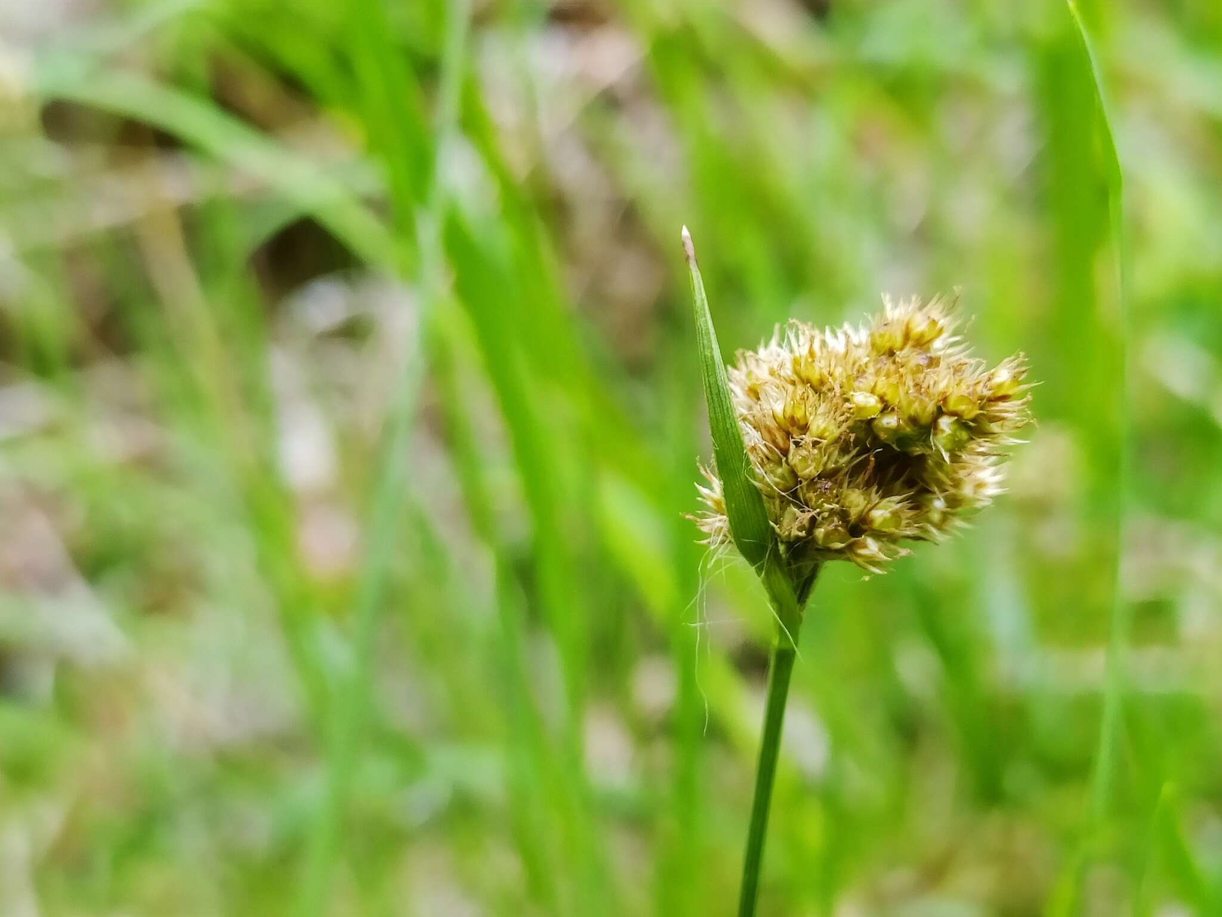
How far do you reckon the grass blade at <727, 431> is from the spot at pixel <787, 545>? Approximately 0.3 inches
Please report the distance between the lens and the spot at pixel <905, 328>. Approximately 3.3 inches
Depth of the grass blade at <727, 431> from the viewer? Approximately 3.0 inches
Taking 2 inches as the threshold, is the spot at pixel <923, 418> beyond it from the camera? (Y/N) Y
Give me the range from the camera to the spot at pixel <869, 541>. Approximately 3.0 inches
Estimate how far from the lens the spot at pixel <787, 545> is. Approximately 3.1 inches
